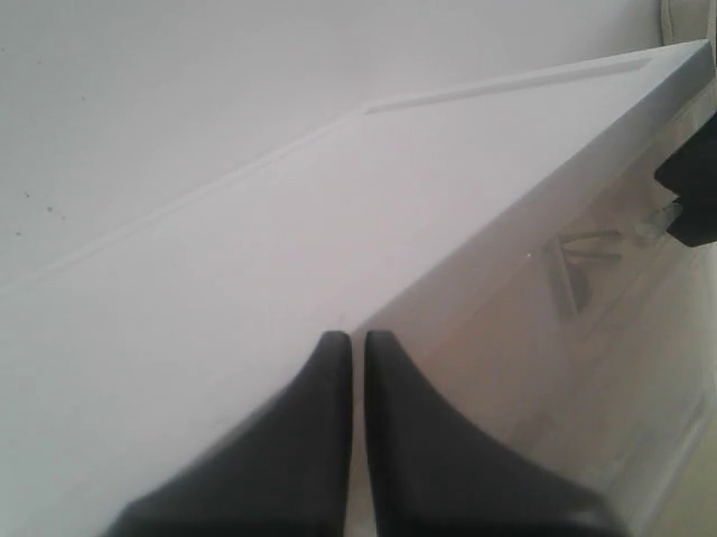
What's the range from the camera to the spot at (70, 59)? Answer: It's roughly 29.1 cm from the lens.
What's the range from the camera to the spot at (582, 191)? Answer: It's roughly 19.9 cm from the lens.
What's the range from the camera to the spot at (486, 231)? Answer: It's roughly 16.7 cm from the lens.
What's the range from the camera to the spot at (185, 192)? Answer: It's roughly 33.7 cm from the lens.
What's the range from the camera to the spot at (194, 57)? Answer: It's roughly 33.2 cm from the lens.
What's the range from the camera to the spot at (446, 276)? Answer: It's roughly 15.9 cm from the lens.
